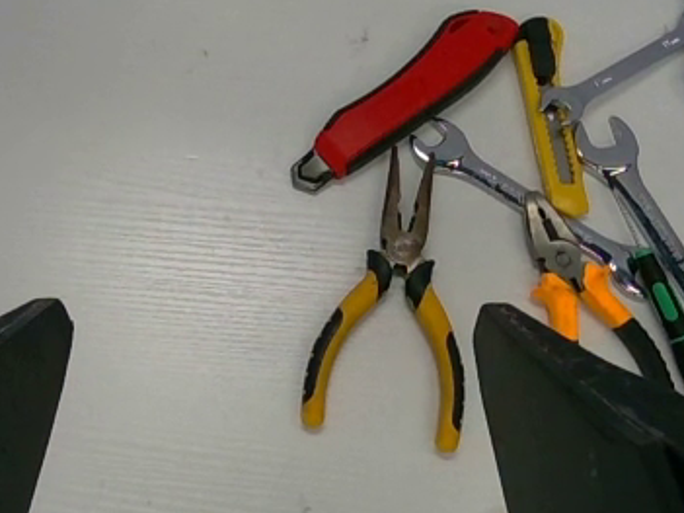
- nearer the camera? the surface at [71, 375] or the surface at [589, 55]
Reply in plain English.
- The surface at [71, 375] is nearer the lens.
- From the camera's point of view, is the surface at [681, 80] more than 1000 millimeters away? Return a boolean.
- False
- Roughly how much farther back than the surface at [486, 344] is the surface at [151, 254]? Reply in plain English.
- Around 251 millimeters deeper.
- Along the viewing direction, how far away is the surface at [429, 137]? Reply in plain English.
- Approximately 436 millimeters.
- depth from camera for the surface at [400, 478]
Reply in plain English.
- About 378 millimeters.
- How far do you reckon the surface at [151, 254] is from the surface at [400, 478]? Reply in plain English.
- I'd say 171 millimeters.
